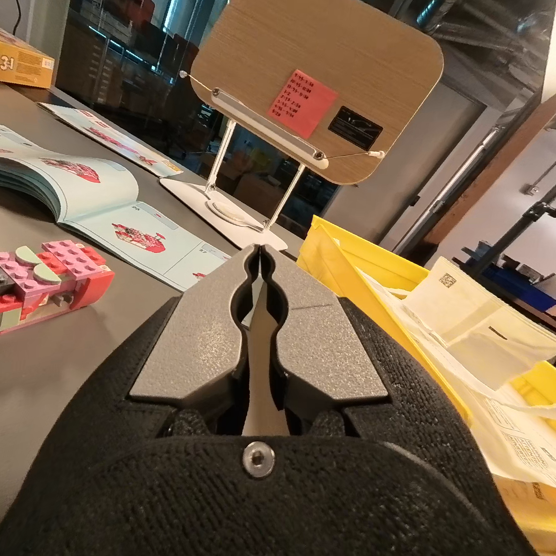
Relative to the camera, is the open booklet @ x=94, y=198 nearer than the wooden book stand @ x=314, y=73?
1: Yes
2: No
=> 1: Yes
Relative to the camera, is point x=525, y=188 nearer than the yellow bin @ x=376, y=261?
1: No
2: Yes
=> 1: No
Relative to the camera, is point x=239, y=364 nearer than point x=439, y=362?
1: No
2: Yes
=> 2: Yes
Relative to the camera, is point x=186, y=333 nearer than point x=169, y=171?
1: No
2: Yes
=> 2: Yes
